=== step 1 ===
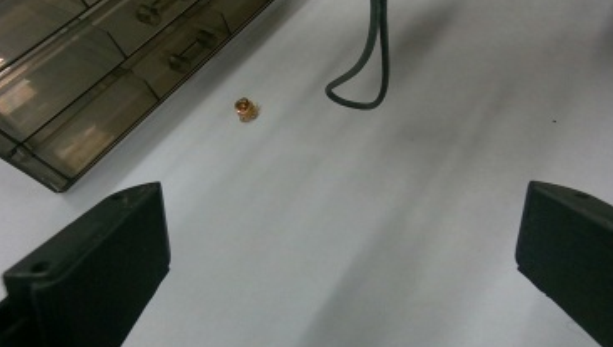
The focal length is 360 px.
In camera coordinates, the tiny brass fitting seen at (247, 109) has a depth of nine inches.
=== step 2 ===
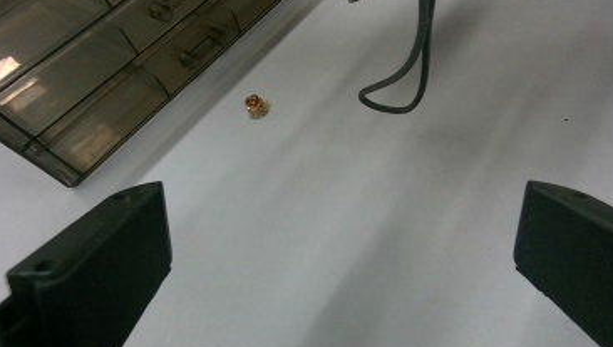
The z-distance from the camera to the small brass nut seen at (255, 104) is nine inches.
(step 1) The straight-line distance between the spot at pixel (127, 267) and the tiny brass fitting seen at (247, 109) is six inches.
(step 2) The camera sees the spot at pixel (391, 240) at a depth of seven inches.
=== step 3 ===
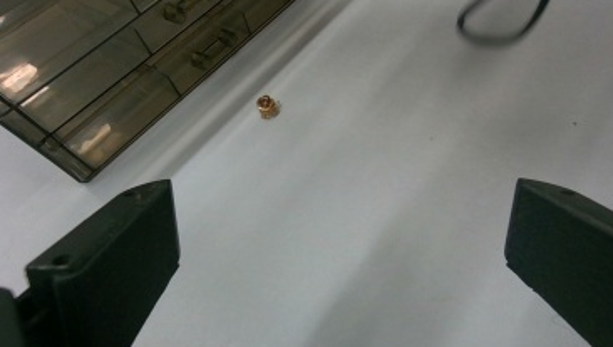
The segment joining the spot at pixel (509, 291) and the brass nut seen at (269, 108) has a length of six inches.
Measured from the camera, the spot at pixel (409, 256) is six inches away.
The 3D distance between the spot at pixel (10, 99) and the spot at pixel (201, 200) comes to four inches.
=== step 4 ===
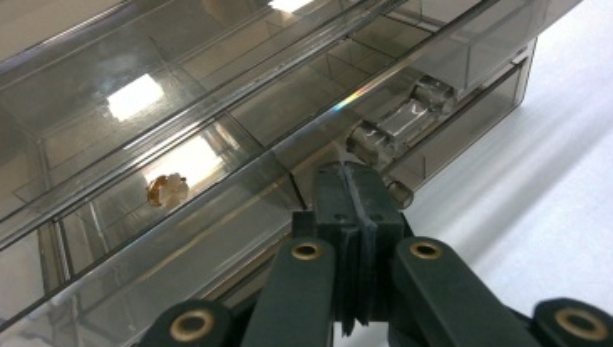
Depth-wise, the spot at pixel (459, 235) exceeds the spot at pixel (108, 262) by four inches.
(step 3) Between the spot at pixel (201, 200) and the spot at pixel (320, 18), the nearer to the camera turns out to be the spot at pixel (201, 200).
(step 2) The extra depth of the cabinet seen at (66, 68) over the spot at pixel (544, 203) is four inches.
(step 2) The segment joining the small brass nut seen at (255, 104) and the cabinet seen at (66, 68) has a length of four inches.
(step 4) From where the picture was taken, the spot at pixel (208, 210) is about four inches away.
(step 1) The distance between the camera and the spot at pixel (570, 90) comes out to eight inches.
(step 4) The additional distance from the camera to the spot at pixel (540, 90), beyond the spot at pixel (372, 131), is four inches.
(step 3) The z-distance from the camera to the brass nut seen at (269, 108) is nine inches.
